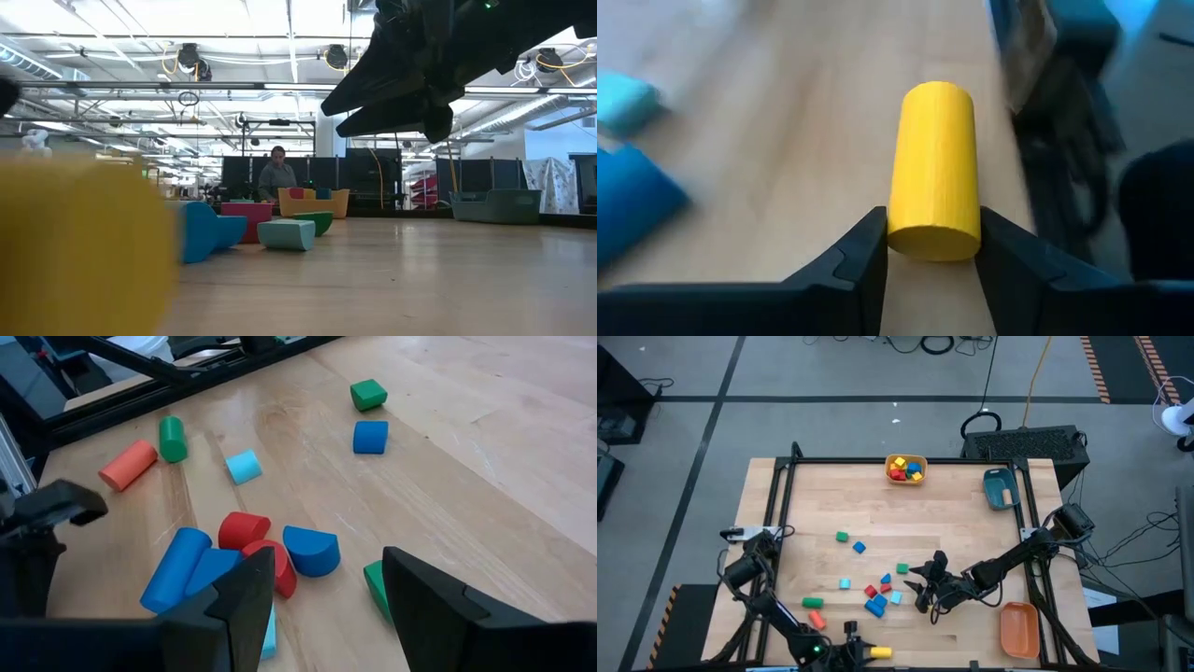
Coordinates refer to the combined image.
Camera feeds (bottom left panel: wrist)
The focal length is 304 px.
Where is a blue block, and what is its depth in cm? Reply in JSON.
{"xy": [370, 435], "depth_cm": 28.9}
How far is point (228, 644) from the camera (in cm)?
6.0
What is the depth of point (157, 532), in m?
0.285
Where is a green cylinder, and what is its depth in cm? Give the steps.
Pixel: (171, 438)
Edges: (159, 438), (185, 438)
Size in the image = 185 - 159 = 26 px
Physical size ≈ 3.0 cm
Depth = focal length · physical size / size in the image = 304 · 3.0 / 26 = 35.1 cm
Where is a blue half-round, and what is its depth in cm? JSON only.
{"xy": [313, 550], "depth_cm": 20.0}
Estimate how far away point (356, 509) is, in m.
0.255
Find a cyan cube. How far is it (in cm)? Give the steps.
Pixel: (243, 467)
Edges: (230, 472), (259, 460)
Size in the image = √((259 - 230)² + (472 - 460)²) = 31 px
Physical size ≈ 3.2 cm
Depth = focal length · physical size / size in the image = 304 · 3.2 / 31 = 31.4 cm
